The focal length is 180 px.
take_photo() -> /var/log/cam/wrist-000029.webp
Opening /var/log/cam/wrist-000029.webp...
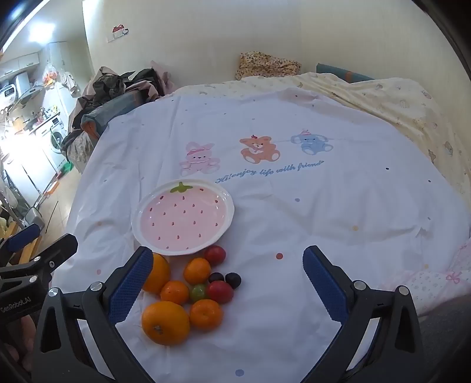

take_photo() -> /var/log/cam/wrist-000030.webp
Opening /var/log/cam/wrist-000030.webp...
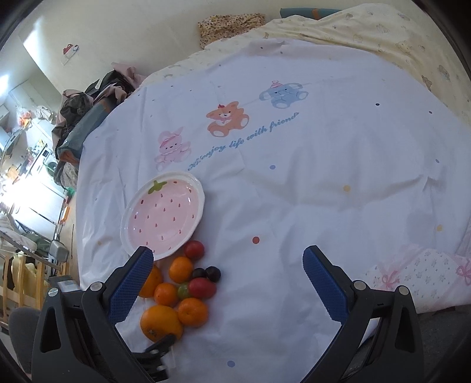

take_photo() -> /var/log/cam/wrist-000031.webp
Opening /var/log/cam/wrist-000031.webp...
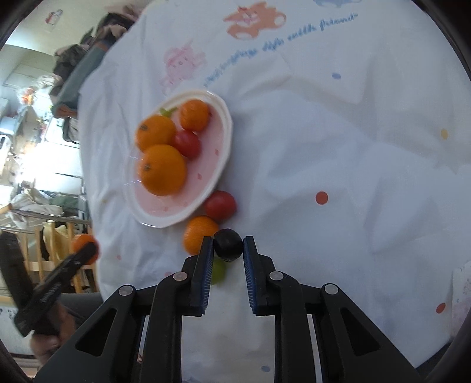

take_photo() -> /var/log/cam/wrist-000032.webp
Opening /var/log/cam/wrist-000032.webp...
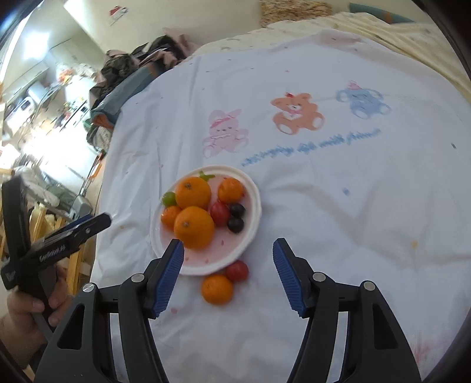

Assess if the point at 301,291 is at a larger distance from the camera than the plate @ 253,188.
No.
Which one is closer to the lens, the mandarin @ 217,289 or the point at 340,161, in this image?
mandarin @ 217,289
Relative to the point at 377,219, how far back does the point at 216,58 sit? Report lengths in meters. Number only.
0.434
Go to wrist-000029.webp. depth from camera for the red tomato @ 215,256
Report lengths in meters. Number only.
0.269
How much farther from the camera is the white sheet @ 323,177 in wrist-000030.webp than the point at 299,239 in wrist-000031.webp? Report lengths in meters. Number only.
0.117
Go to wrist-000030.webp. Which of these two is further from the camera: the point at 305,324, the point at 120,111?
point at 120,111
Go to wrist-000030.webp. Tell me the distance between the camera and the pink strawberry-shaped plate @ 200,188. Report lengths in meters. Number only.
0.328
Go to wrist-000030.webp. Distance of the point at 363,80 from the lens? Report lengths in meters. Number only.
0.322
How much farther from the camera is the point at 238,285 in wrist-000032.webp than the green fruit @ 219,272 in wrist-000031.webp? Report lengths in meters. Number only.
0.054
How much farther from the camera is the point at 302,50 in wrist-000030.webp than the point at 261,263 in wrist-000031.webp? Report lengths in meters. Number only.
0.389
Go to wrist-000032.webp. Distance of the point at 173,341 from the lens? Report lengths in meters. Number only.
0.195
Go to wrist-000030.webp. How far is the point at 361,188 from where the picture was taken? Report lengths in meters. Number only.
0.219
